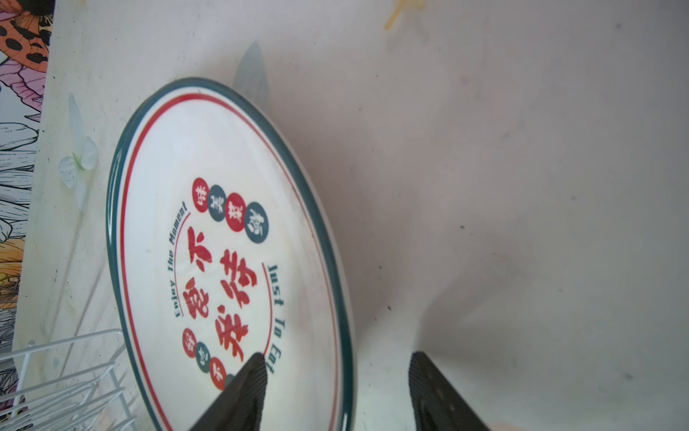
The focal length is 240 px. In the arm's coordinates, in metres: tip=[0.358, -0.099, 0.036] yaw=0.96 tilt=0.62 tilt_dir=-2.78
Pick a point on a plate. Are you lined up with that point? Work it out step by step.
Plate: pixel (228, 276)
Where the gripper would land if it went straight down: (334, 366)
Gap right in the image ≈ -0.073 m
Gap up in the image ≈ 0.020 m
Image right, in the arm's axes = (cos(yaw), sin(yaw)) = (cos(0.96), sin(0.96)) = (0.574, 0.819)
Image up, in the arm's axes = (-sin(yaw), cos(yaw)) = (-0.819, 0.574)
Move = gap right * image right + gap up * image up = -0.073 * (0.574, 0.819) + 0.020 * (-0.819, 0.574) = (-0.058, -0.048) m
Goal = tip + move = (0.358, -0.099) + (-0.058, -0.048) = (0.300, -0.147) m
Distance to move = sqrt((-0.058)^2 + (-0.048)^2) = 0.075 m
Lined up (within 0.02 m)? 0.075 >= 0.02, so no
